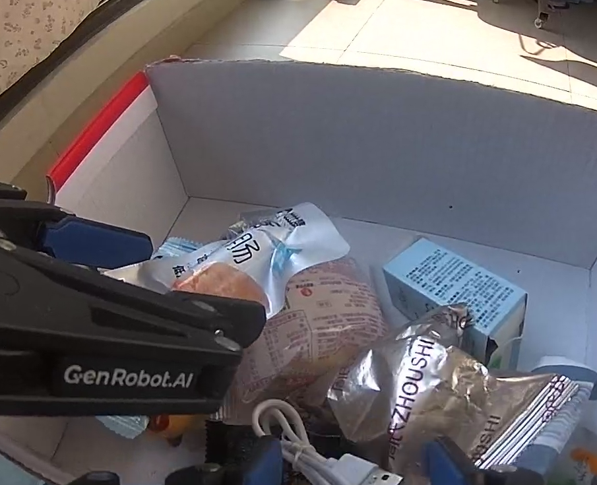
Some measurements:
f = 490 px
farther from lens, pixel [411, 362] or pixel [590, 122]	pixel [590, 122]
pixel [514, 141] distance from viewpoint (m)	0.22
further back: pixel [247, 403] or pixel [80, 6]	pixel [80, 6]
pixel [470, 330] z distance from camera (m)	0.19
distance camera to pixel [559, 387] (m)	0.15
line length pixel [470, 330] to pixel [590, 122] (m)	0.11
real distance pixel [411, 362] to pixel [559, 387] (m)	0.06
